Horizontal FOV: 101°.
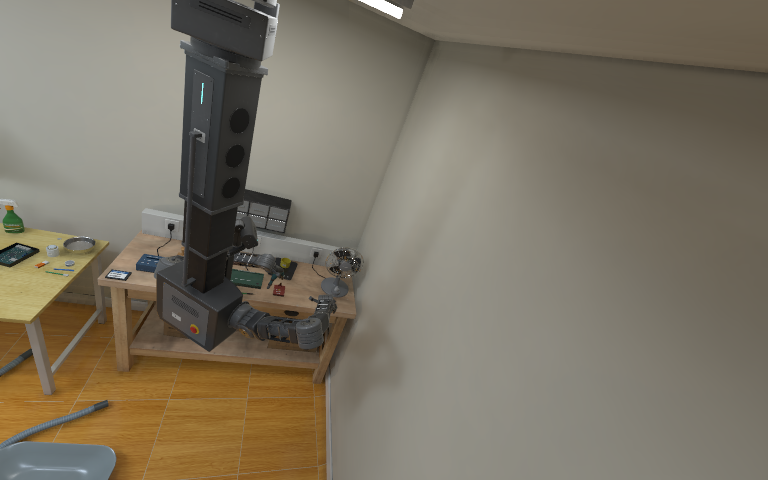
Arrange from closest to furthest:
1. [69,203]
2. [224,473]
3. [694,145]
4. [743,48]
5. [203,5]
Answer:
[743,48]
[694,145]
[203,5]
[224,473]
[69,203]

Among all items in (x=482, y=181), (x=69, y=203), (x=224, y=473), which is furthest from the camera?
(x=69, y=203)

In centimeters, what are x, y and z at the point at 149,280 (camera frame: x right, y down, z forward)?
(-137.2, 23.7, 187.5)

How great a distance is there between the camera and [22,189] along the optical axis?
6.660 feet

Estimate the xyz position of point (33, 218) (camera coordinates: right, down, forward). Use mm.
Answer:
(-2338, -143, 2137)

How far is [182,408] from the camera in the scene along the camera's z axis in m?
2.176

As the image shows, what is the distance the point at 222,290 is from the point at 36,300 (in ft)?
3.876

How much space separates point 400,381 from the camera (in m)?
1.446

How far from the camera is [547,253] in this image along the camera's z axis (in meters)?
0.822

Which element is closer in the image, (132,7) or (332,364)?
(132,7)

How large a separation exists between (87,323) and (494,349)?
277.8 cm

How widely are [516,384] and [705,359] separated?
0.413 meters

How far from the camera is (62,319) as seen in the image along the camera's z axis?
7.837 feet

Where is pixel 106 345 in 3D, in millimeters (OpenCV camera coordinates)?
(-2030, 772, 2344)

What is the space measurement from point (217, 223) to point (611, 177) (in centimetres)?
120.9

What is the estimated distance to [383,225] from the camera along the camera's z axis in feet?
7.057

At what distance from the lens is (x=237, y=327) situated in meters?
1.389

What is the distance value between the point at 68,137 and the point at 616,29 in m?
2.676

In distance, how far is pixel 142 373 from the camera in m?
2.271

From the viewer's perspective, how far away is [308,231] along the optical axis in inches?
99.49

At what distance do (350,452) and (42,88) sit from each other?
2.671 meters

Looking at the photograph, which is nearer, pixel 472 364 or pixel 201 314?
pixel 472 364

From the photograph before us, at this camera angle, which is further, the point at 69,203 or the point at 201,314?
the point at 69,203
